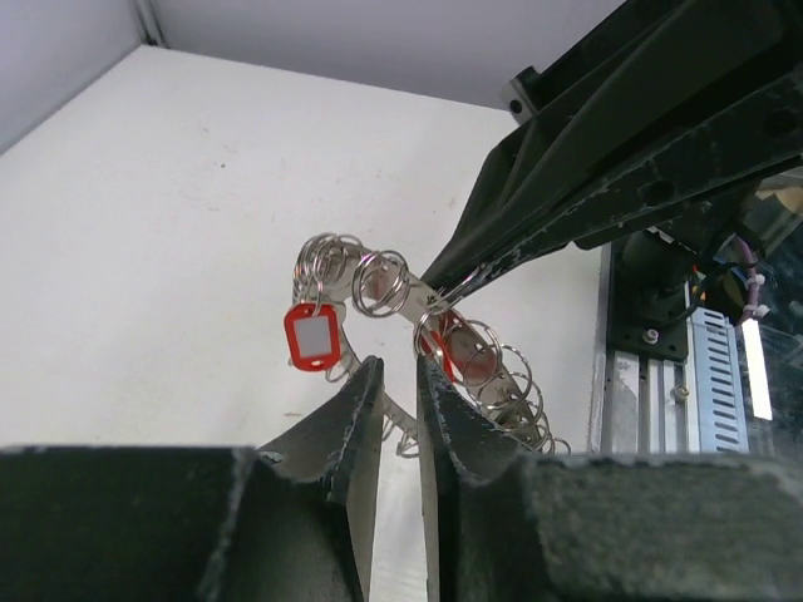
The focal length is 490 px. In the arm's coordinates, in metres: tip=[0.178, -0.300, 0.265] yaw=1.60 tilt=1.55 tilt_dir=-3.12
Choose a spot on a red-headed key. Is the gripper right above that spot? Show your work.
Red-headed key: at (310, 336)
Going straight down, the gripper lands at: (398, 550)
Error right in the image: about -0.035 m
Error up in the image: about 0.031 m
Image right, in the arm's axes = (cos(yaw), sin(yaw)) = (cos(1.60), sin(1.60)) = (-0.029, 1.000)
Image up, in the arm's axes = (-sin(yaw), cos(yaw)) = (-1.000, -0.029)
Move = error right * image right + error up * image up = -0.035 * (-0.029, 1.000) + 0.031 * (-1.000, -0.029) = (-0.030, -0.036) m
Target = tip + move = (0.178, -0.300) + (-0.030, -0.036) = (0.148, -0.336) m
Distance to move = sqrt((-0.030)^2 + (-0.036)^2) = 0.047 m
Lined up (within 0.02 m)? 0.047 >= 0.02, so no
